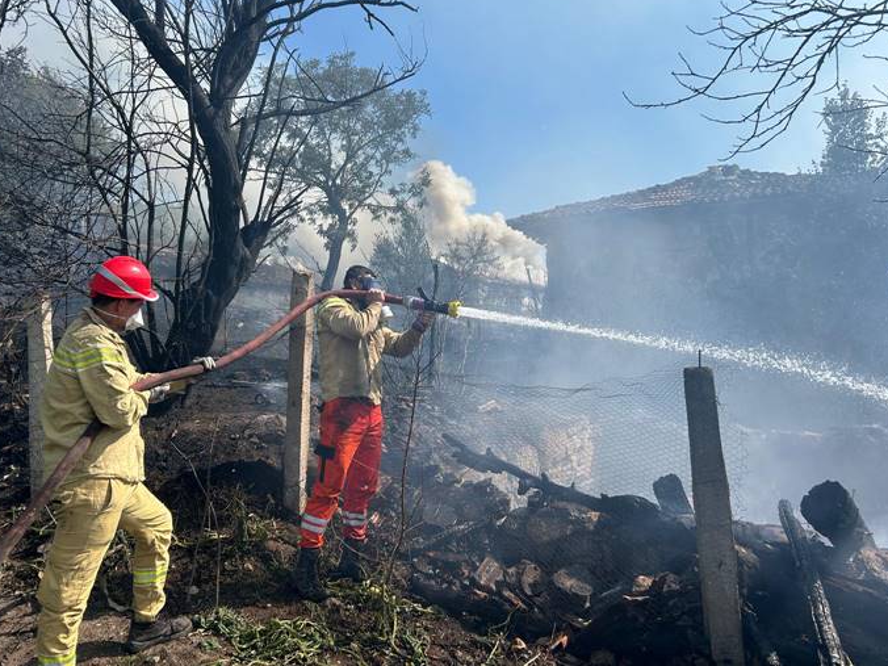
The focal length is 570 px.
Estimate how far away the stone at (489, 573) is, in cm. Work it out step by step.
Edges: (499, 562), (479, 586)
True span ≈ 25.3 cm
Apparent span = √((499 - 479)² + (586 - 562)²) = 31 px
Depth = focal length × true span / apparent span = 570 × 25.3 / 31 = 465.2 cm
